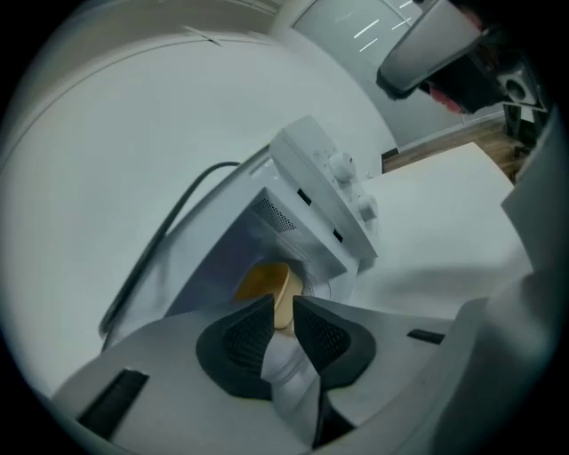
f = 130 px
Q: Along the viewing direction, how far away is the point at (195, 217)?
a) 17.5 cm b) 9.2 cm c) 33.3 cm
A: b)
Q: How far from the camera would you say the point at (251, 108) is?
a) 87.8 cm b) 153.6 cm c) 50.2 cm d) 28.7 cm
A: c)
Q: Is the point at (237, 112) more remote from the camera than the point at (404, 288)?
a) No b) Yes
A: b)
Q: For this image, is the camera closer to the point at (274, 163) or not, when compared with the point at (220, 173)?
a) No b) Yes
A: b)
Q: What distance is the point at (297, 191) from the camera at?
a) 40.3 cm b) 64.4 cm c) 15.8 cm d) 25.3 cm
A: c)
Q: Tell me the distance between the point at (251, 108) and the point at (297, 191).
a) 95.9 cm b) 64.4 cm c) 29.1 cm d) 43.3 cm
A: b)
Q: Determine the distance from the point at (237, 112) to the point at (274, 163).
a) 109.0 cm b) 56.7 cm
A: b)
